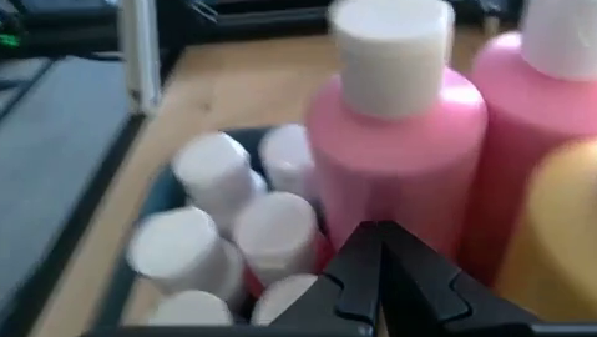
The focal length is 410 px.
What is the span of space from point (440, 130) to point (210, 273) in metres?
0.089

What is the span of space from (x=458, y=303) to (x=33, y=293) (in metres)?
0.275

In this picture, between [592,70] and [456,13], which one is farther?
[456,13]

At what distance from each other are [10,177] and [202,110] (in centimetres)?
157.5

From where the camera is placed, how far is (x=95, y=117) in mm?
1777

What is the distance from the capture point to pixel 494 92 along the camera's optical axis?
0.105m

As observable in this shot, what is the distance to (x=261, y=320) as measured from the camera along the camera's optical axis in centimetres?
11.4

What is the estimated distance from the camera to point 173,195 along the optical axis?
19.6cm

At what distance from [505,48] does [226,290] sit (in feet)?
0.393

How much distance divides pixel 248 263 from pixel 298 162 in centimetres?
4.2

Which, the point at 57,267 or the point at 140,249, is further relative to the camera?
the point at 57,267

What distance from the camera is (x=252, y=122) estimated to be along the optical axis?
13.23 inches

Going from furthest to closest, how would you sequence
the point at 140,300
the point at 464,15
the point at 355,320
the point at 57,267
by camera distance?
the point at 464,15, the point at 57,267, the point at 140,300, the point at 355,320

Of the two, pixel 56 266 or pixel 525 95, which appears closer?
pixel 525 95

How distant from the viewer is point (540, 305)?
3.26 inches

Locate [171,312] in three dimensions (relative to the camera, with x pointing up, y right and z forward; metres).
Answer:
(-0.042, -0.036, 0.121)

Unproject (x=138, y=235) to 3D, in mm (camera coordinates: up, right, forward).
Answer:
(-22, -53, 142)

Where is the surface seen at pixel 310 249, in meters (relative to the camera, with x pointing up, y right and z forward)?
(-0.026, 0.005, 0.134)

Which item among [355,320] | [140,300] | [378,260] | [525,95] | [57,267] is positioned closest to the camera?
[355,320]

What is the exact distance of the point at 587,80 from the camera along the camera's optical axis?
0.094 metres

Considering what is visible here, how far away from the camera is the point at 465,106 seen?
98mm

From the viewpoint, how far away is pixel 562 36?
0.089 m

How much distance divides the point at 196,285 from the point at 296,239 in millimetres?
36
